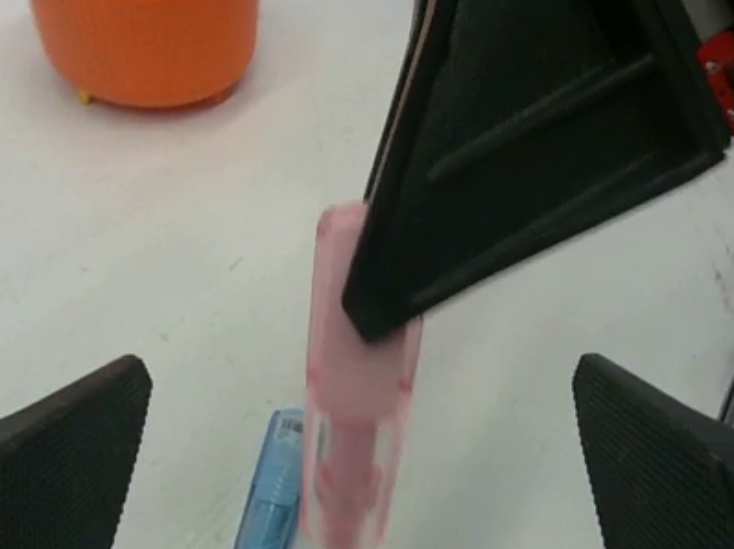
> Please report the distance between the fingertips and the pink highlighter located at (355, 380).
0.8 centimetres
